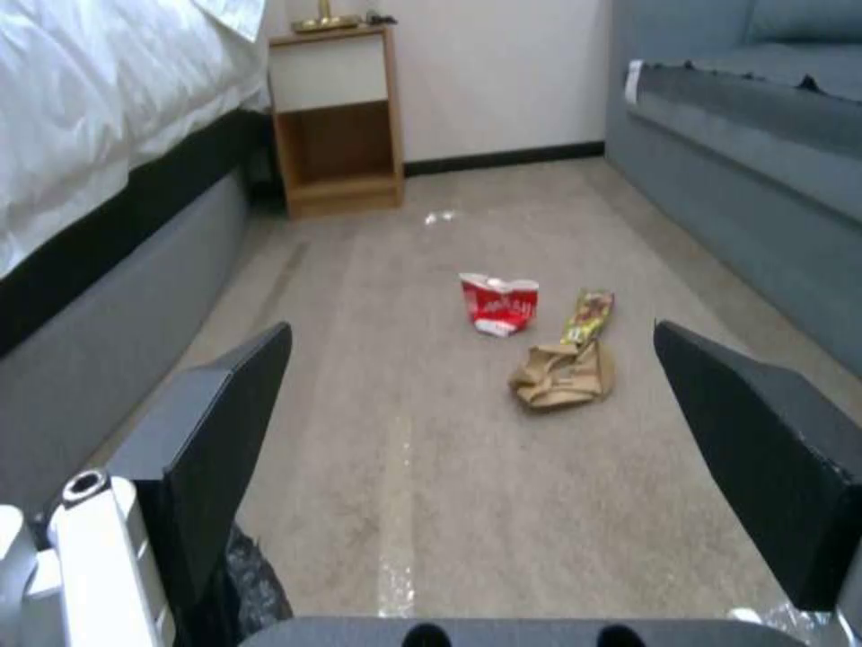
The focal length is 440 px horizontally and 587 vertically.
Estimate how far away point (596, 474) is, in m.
0.601
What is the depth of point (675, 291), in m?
0.948
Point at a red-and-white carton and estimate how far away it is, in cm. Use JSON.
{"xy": [500, 304], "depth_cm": 88.7}
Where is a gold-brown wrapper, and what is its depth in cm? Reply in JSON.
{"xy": [589, 316], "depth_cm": 87.3}
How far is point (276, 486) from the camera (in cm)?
64.1
